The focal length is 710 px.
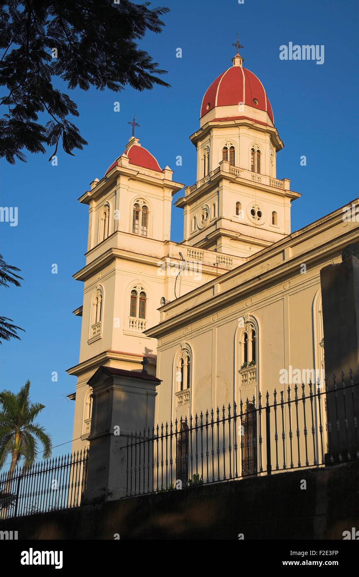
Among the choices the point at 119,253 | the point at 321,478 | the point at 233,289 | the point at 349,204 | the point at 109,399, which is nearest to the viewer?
the point at 321,478

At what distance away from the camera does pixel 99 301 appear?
115ft

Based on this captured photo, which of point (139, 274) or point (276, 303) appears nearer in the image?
point (276, 303)

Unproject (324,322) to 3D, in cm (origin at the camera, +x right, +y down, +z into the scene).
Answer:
(170, 40, 827)

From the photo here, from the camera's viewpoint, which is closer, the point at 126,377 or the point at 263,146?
the point at 126,377

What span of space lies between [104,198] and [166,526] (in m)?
29.6

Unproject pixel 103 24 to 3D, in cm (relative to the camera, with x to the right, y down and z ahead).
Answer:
(-92, -318, 855)

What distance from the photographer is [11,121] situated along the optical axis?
9.27 meters

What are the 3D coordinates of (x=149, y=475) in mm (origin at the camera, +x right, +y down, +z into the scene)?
(-473, 2939, 11148)

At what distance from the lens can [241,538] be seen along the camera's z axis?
8.09 metres

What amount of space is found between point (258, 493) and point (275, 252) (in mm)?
15771

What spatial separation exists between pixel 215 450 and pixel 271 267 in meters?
6.28

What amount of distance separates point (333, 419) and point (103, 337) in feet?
85.4

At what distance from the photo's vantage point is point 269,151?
1623 inches

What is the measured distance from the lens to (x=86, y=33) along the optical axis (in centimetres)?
873

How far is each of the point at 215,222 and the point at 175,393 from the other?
44.7ft

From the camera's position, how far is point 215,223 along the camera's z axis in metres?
38.4

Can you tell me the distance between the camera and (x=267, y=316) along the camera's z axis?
75.5 ft

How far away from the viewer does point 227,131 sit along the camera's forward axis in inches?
1618

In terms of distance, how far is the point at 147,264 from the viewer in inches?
1352

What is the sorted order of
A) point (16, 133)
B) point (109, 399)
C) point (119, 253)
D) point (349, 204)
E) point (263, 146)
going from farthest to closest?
point (263, 146), point (119, 253), point (349, 204), point (109, 399), point (16, 133)

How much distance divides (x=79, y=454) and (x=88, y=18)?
8284 millimetres
